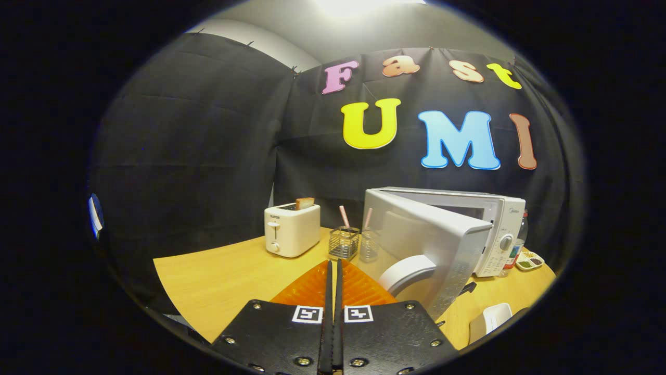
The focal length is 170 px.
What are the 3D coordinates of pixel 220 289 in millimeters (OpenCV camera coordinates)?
(-278, 260, 272)

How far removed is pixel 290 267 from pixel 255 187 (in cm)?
65.6

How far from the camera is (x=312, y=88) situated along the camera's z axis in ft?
3.016

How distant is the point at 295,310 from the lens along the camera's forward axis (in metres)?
0.063

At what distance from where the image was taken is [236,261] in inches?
16.88

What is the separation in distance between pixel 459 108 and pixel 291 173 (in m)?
0.957

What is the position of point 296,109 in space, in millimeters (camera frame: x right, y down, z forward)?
(-259, -628, 949)

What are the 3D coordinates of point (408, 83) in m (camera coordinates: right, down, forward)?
(0.361, -0.648, 0.631)

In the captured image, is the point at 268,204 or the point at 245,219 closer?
the point at 245,219

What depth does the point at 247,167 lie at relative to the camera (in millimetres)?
855

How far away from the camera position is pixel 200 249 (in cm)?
64.0

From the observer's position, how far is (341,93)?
82.2cm

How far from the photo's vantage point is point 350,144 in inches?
30.49

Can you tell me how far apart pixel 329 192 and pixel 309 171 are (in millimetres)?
175

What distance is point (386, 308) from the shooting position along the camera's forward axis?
6.4 centimetres

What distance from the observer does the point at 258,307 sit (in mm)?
60

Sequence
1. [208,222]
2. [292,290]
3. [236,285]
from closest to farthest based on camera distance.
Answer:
1. [292,290]
2. [236,285]
3. [208,222]

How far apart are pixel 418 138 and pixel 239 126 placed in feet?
2.998

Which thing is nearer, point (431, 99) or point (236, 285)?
point (236, 285)

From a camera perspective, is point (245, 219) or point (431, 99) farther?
point (245, 219)

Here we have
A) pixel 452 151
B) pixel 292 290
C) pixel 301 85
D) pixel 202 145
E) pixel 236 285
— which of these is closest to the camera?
pixel 292 290

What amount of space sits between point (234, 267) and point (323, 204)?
1.844 feet

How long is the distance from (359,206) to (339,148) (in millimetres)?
333
